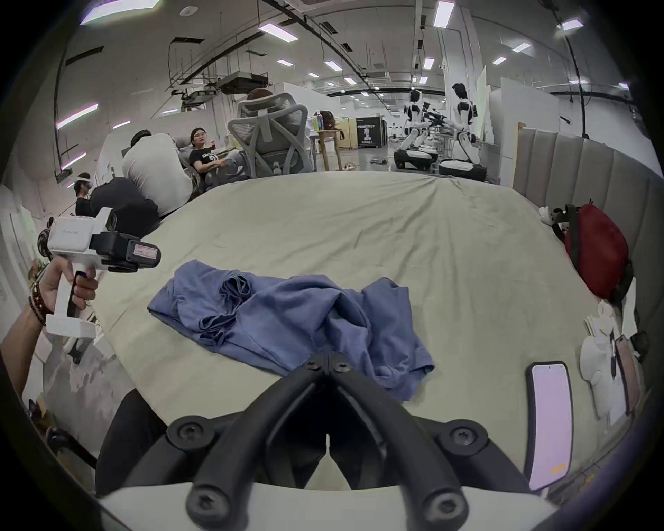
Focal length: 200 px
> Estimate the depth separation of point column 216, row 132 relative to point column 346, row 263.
about 497.8 centimeters
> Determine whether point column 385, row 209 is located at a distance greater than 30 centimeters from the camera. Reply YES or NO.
YES
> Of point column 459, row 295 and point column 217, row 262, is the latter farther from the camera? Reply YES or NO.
YES
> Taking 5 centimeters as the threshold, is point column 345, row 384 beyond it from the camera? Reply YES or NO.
YES
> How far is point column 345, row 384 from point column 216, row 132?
about 834.7 centimeters
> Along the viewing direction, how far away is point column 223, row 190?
about 108.5 centimeters
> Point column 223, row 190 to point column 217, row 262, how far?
about 96.5 centimeters
